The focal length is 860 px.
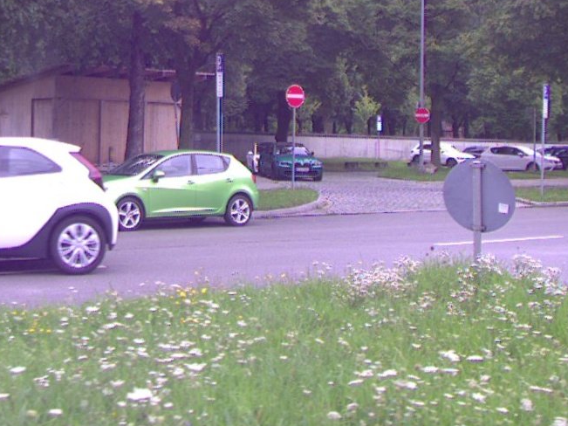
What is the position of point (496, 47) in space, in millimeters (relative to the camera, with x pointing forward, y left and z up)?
(30530, -7078, 5475)

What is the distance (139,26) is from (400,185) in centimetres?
968

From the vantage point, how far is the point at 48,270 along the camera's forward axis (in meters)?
9.25

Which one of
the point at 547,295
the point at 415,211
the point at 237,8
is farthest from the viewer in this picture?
the point at 415,211

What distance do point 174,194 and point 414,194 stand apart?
10681 mm

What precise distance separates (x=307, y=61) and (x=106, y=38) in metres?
17.9

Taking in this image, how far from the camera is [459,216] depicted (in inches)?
300

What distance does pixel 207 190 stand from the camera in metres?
16.3

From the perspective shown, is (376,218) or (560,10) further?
(560,10)

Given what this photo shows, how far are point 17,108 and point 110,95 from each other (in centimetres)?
388

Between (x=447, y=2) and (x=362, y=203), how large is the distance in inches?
769

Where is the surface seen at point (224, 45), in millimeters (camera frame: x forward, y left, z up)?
(21157, 1473, 3977)

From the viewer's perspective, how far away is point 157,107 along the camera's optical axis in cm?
3371

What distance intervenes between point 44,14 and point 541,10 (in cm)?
1680

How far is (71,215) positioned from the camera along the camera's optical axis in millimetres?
9370

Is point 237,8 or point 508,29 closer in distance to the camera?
point 237,8

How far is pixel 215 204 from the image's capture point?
16535mm

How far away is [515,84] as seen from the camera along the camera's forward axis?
75.1 m

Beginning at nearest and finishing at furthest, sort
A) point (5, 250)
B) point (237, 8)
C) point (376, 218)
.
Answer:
point (5, 250) → point (376, 218) → point (237, 8)

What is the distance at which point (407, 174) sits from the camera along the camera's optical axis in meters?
35.1

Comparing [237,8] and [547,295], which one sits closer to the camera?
[547,295]

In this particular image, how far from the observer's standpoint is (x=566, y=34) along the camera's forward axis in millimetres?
29084

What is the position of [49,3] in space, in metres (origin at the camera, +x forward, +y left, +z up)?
(21.06, 5.98, 5.12)
